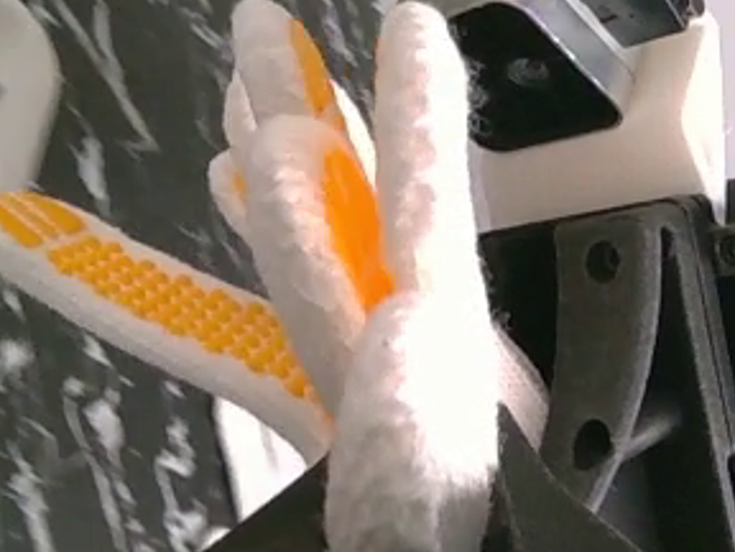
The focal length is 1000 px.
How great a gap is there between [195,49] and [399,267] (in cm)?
44.4

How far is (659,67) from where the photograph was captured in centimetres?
19.8

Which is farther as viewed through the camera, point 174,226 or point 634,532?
point 174,226

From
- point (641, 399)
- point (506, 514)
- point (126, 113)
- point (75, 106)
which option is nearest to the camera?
point (506, 514)

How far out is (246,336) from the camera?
5.97 inches

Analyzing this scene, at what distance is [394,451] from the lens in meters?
0.092

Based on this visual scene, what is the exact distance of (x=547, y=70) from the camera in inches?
7.77

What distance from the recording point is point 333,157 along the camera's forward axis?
5.39 inches

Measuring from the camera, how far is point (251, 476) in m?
0.462

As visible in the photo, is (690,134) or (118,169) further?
(118,169)

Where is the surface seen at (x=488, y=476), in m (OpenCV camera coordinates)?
(0.013, 0.021, 0.103)

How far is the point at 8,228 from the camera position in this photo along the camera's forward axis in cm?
16.0

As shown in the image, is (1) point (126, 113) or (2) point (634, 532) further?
(1) point (126, 113)

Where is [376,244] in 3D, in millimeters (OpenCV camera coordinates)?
(1, -4, 124)

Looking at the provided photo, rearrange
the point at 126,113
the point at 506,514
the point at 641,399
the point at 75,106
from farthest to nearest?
the point at 126,113
the point at 75,106
the point at 641,399
the point at 506,514

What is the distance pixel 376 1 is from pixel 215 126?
296 mm

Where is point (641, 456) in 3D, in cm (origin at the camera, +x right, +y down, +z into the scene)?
(5.2, 3.4, 18.6)

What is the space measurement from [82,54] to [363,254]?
1.197 feet

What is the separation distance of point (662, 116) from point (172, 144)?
1.096 feet

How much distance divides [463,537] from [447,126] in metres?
0.058

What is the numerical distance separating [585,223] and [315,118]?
6.2 centimetres

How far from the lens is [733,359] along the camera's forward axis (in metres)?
0.190

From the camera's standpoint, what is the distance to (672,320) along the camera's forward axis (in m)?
0.179
